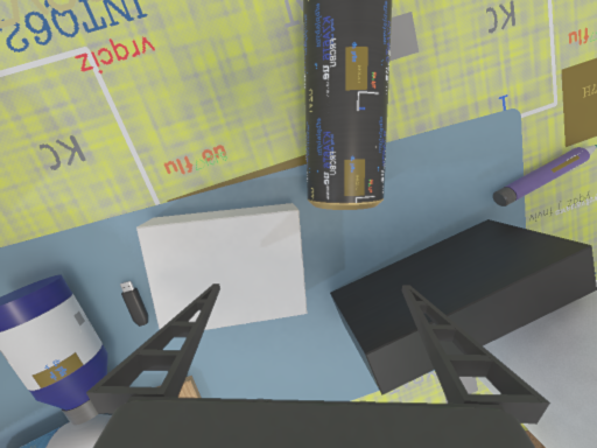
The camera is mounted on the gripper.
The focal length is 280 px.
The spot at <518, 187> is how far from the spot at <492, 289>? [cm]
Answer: 11
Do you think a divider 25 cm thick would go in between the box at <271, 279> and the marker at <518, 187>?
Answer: No
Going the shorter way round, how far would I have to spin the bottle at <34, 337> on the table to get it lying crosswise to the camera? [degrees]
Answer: 73
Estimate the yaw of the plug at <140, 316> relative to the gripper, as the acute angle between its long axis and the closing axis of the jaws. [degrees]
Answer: 77
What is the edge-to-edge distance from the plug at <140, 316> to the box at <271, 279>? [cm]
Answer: 2
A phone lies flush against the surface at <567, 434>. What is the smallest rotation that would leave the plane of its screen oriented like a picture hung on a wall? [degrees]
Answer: 1
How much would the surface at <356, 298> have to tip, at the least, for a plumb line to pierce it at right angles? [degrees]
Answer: 90
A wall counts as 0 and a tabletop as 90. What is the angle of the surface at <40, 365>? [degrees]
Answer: 78
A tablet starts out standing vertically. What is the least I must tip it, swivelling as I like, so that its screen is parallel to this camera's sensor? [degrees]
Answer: 74
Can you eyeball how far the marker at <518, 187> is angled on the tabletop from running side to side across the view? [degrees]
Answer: 27
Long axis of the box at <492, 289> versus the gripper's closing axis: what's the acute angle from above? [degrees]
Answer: 22
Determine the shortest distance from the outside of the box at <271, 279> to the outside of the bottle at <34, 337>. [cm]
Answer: 5
